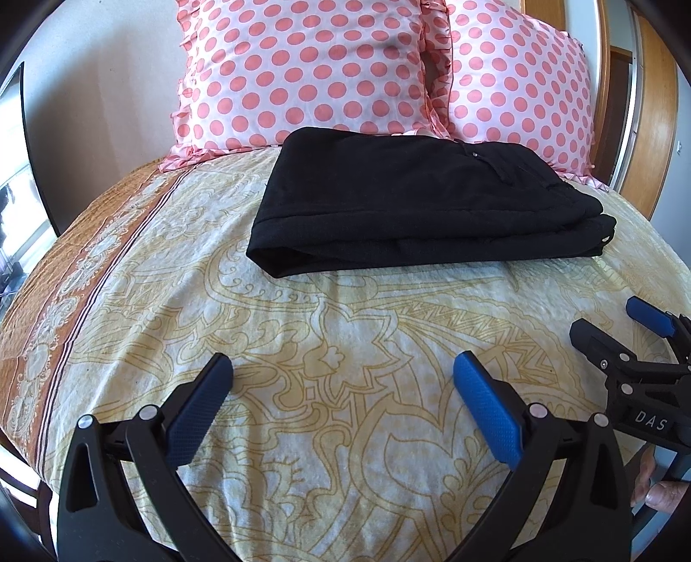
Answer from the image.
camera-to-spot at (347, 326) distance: 6 inches
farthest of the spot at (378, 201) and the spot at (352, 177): the spot at (352, 177)
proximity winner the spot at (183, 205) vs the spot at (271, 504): the spot at (271, 504)
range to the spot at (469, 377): 4 inches
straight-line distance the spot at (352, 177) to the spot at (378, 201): 2 inches
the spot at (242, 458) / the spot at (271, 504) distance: 1 inch
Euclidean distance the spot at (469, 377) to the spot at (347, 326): 3 inches
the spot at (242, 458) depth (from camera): 3 inches
